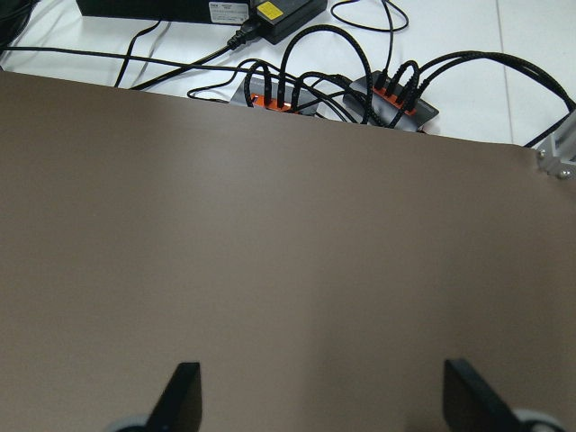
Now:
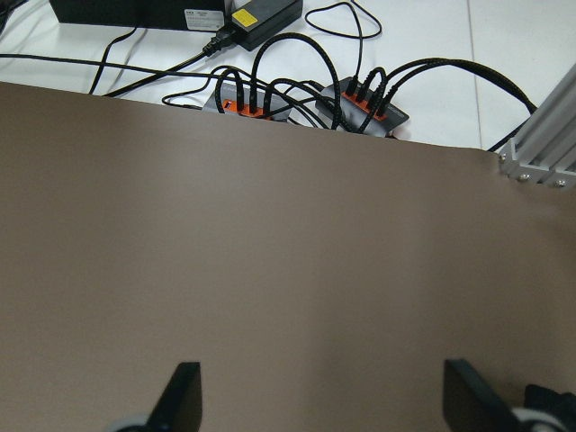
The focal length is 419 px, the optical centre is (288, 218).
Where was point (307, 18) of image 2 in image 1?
[333, 11]
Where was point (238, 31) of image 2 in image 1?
[263, 23]
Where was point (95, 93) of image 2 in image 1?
[121, 86]
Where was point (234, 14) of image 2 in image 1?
[259, 7]
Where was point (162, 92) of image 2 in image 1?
[188, 85]
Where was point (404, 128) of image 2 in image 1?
[433, 123]
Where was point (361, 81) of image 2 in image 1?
[390, 75]
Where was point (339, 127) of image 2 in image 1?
[369, 121]
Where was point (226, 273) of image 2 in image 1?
[258, 270]
